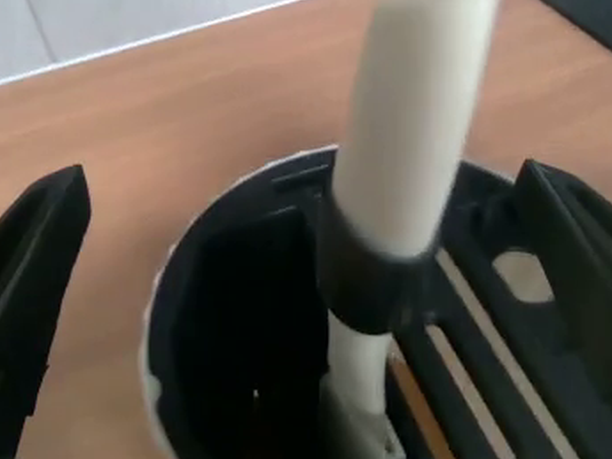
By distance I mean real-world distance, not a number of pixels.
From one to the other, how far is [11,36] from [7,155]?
15.3cm

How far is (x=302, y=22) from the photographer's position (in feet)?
2.130

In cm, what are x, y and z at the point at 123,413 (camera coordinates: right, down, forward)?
(-11.7, 11.7, 36.4)

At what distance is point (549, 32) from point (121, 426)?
48.9 centimetres

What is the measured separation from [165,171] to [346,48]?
247mm

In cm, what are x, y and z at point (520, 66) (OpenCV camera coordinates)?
(18.1, -14.0, 49.8)

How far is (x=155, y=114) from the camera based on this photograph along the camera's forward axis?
0.547 meters

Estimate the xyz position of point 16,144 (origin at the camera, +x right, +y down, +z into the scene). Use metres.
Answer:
(-0.274, -0.081, 0.525)

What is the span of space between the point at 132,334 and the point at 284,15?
42.6cm

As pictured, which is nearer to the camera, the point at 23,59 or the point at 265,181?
the point at 265,181

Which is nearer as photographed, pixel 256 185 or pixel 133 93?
pixel 256 185

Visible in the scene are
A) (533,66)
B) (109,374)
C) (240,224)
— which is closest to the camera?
(240,224)

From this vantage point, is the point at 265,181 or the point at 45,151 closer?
the point at 265,181

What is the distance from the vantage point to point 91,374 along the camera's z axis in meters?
0.380

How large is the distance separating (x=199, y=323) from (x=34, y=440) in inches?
9.32

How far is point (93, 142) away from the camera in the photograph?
1.718 feet

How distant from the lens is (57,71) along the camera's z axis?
23.53 inches

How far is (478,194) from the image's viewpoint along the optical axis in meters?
0.208

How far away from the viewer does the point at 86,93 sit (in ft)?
1.881

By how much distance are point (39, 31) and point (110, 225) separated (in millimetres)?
276

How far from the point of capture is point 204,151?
1.684ft

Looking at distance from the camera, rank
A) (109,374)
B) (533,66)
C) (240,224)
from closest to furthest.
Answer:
(240,224)
(109,374)
(533,66)

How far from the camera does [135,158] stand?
20.09 inches
